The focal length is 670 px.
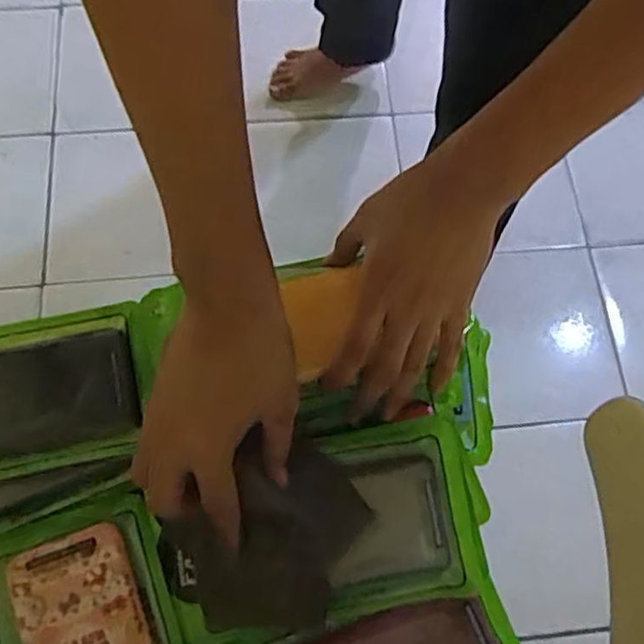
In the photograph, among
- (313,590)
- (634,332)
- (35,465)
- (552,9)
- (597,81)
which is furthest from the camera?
(634,332)

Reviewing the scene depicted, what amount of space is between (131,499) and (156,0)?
12.06 inches

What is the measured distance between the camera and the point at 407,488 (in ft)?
1.395

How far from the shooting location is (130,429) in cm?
47.9

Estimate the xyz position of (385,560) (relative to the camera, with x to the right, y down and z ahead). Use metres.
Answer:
(0.041, 0.152, 0.416)

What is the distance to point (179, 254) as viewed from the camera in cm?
36.0

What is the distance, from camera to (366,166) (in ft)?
3.961

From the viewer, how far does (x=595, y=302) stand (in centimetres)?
108.5

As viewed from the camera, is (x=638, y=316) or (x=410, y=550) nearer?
(x=410, y=550)

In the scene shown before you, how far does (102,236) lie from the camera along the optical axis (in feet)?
3.725

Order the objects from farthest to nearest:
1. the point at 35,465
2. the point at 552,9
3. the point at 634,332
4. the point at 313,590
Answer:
the point at 634,332
the point at 552,9
the point at 35,465
the point at 313,590

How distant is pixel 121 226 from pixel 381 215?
2.656ft

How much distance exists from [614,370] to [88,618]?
2.901 ft

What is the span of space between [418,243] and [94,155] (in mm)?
932

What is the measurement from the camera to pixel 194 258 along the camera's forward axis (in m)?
0.352

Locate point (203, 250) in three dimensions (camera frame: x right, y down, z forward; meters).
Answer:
(-0.059, -0.036, 0.347)

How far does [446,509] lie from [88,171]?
96.7 cm

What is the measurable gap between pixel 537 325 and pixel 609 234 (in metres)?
0.190

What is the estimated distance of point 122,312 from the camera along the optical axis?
1.638 ft

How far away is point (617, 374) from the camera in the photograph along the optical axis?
104.0 cm

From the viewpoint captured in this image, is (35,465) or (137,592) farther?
(35,465)

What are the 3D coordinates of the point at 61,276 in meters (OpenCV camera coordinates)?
(-0.413, -0.071, 1.104)

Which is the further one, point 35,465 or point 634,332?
point 634,332
